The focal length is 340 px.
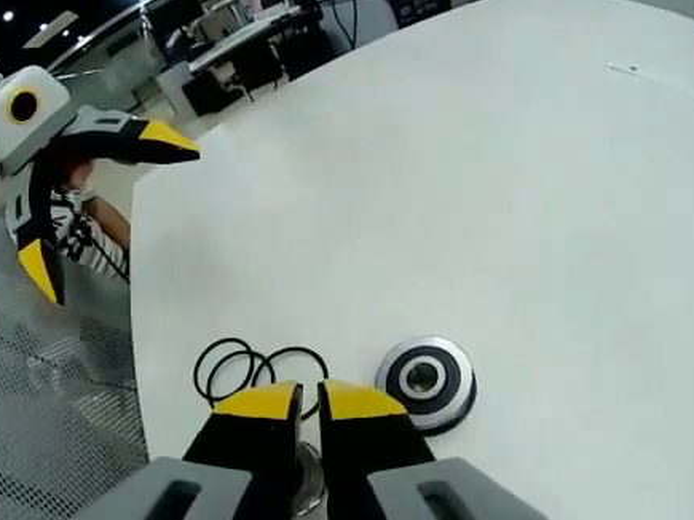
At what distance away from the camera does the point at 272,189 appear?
303 mm

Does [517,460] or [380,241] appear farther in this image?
[380,241]

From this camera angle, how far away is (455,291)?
17.5cm

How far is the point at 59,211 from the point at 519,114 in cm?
93.6

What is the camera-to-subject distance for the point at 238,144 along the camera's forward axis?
1.350 feet

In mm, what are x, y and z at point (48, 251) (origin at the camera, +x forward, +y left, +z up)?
(150, 184, -1)

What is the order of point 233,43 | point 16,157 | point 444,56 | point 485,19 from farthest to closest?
1. point 233,43
2. point 485,19
3. point 444,56
4. point 16,157

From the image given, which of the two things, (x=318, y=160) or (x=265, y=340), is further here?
(x=318, y=160)

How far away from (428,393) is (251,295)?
0.14 metres

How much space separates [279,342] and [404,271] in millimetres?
82

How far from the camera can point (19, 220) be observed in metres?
0.15

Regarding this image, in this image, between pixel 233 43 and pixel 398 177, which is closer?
pixel 398 177

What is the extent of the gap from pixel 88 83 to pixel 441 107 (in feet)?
19.11

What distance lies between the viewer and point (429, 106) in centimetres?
31.6

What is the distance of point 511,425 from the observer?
0.12 meters

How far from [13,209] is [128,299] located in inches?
6.06

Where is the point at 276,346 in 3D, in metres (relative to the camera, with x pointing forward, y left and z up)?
(0.187, 0.039, -0.051)

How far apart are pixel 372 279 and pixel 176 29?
3905 millimetres

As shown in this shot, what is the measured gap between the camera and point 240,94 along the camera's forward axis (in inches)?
132.96

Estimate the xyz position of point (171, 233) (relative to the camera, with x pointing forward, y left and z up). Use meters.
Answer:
(0.314, 0.180, 0.024)

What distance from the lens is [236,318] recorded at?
0.690 feet

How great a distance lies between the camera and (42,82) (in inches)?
5.62

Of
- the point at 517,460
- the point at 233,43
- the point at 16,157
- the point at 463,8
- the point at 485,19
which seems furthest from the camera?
the point at 463,8
